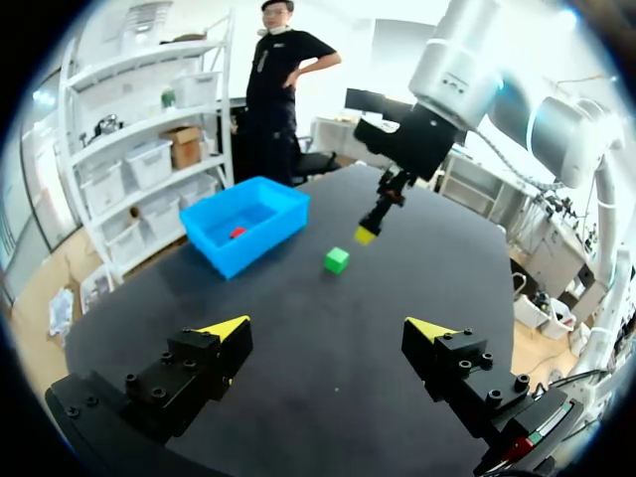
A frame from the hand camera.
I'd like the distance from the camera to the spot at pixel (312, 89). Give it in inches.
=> I'd estimate 85.8 in.
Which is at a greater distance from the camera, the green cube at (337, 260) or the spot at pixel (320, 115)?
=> The spot at pixel (320, 115) is further.
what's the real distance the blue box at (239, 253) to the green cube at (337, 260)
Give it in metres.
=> 0.165 m
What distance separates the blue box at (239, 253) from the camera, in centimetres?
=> 32.7 cm, roughly.
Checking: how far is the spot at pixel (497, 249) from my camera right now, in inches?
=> About 19.7 in.
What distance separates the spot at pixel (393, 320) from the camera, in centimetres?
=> 30.5 cm, roughly.
